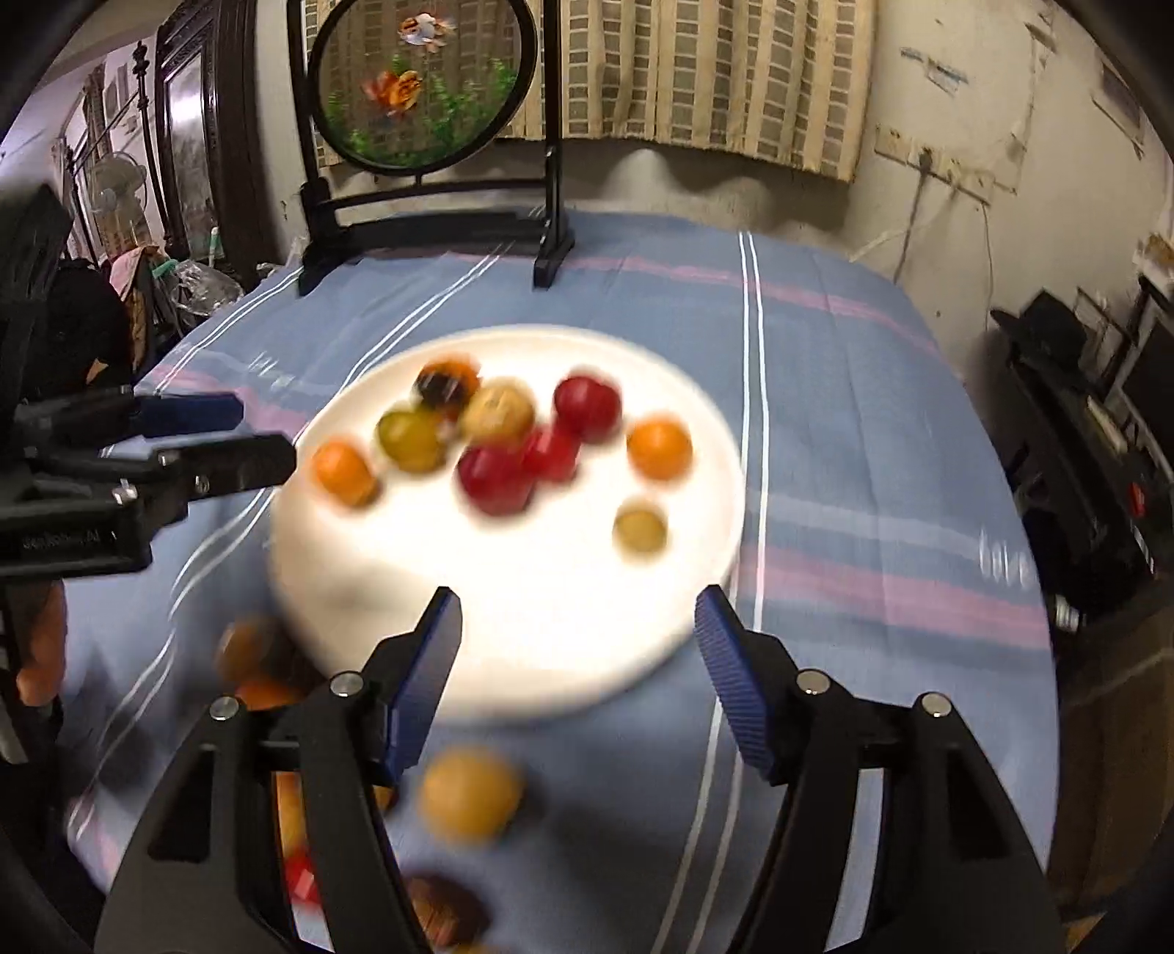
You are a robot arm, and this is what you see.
Would it be wrong to call the white plate seen at (569,621) the larger one compared with the dark fruit seen at (552,448)? Return JSON. -> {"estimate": "no"}
For a close-range photo scan at the same distance, which of the white plate seen at (569,621) or the smooth orange fruit seen at (658,442) would take more shots to cover completely? Return JSON. -> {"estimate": "the white plate"}
